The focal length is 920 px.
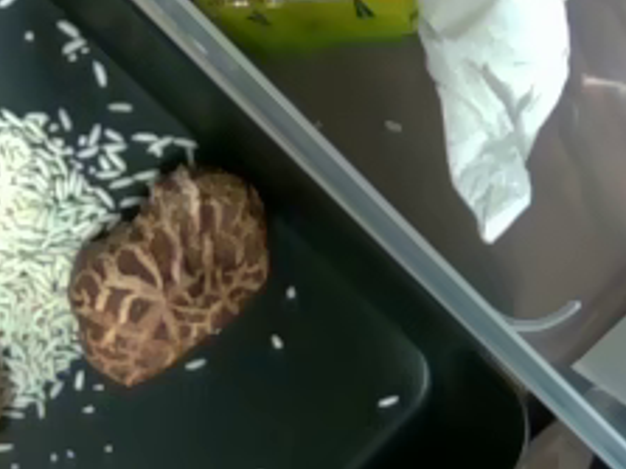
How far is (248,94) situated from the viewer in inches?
6.44

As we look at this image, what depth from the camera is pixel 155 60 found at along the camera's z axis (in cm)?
23.7

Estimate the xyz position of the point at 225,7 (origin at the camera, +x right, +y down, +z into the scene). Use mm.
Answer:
(-22, -56, 230)

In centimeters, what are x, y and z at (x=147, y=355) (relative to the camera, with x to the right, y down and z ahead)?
(-4.4, 3.2, 23.8)

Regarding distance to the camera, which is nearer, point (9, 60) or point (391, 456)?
point (9, 60)

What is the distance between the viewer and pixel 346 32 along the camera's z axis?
240 mm

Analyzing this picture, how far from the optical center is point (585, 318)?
1.031ft

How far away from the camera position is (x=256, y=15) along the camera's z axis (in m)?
0.232

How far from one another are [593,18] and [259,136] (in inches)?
4.40

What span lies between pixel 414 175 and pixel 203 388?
0.088m

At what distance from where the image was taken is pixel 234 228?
0.794 ft

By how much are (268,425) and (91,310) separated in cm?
7.8

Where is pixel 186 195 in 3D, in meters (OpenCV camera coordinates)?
(-0.033, -0.010, 0.236)

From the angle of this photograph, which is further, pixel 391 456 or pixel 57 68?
pixel 391 456

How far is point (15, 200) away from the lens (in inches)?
9.33

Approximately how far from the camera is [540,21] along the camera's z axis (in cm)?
25.1

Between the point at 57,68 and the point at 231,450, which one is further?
the point at 231,450

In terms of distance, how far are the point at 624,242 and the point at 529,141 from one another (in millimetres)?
68

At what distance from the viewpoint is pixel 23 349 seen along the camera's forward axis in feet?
0.813

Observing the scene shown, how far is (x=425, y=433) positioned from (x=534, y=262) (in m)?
0.064
